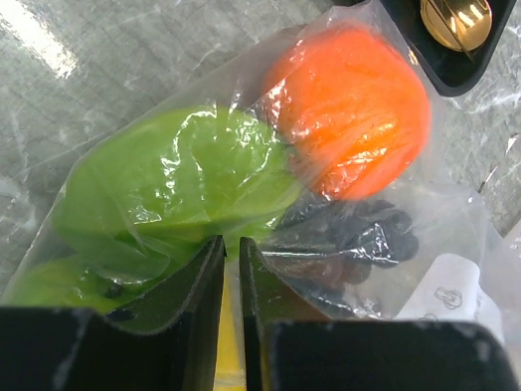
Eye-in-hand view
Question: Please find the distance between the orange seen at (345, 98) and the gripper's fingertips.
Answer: 69 millimetres.

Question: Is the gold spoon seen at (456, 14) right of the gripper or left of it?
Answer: Right.

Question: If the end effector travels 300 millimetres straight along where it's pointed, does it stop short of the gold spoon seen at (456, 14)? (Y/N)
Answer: N.

